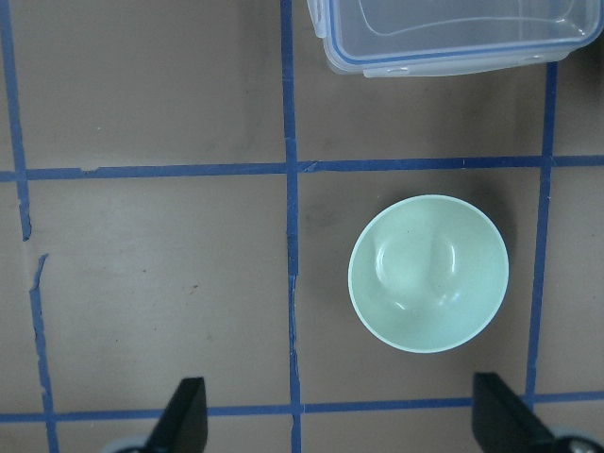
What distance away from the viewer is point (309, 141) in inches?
15.62

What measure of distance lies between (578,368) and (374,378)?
209 mm

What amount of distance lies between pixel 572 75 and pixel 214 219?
1.155 feet

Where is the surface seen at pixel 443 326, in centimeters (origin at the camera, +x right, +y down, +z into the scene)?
(12.3, 9.3, 39.6)

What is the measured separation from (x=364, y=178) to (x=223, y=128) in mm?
137

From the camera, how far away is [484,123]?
0.40 m

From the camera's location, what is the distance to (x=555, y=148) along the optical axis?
0.40 metres

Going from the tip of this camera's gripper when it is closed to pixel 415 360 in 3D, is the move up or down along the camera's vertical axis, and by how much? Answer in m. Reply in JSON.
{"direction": "down", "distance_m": 0.078}

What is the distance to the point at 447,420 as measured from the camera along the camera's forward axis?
17.62 inches

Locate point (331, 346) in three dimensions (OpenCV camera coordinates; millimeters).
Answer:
(24, 122, 431)

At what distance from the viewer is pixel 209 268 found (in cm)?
41.4

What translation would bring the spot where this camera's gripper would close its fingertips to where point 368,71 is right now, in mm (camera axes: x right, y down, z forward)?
(34, -172, 160)

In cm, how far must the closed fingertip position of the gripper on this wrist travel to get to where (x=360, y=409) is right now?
31.4

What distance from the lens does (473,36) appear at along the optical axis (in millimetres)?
377

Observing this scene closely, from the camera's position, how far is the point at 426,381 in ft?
1.44

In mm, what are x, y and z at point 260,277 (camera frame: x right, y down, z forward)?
(-45, 52, 417)

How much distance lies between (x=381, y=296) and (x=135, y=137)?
0.883ft

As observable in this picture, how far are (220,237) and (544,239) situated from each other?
30.9 cm

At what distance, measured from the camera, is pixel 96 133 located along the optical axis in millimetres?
390

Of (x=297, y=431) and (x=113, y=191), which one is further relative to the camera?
(x=297, y=431)

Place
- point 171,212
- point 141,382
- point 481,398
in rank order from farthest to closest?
point 141,382 > point 171,212 > point 481,398

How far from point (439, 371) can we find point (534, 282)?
12.8cm

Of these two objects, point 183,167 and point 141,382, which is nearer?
point 183,167

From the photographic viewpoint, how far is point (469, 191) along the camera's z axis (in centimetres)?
40.9

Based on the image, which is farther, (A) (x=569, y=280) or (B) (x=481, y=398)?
(A) (x=569, y=280)

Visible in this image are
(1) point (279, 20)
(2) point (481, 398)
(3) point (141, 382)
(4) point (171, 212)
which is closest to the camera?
(2) point (481, 398)

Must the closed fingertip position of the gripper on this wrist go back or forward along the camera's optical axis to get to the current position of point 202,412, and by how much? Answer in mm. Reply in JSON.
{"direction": "back", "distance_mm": 20}
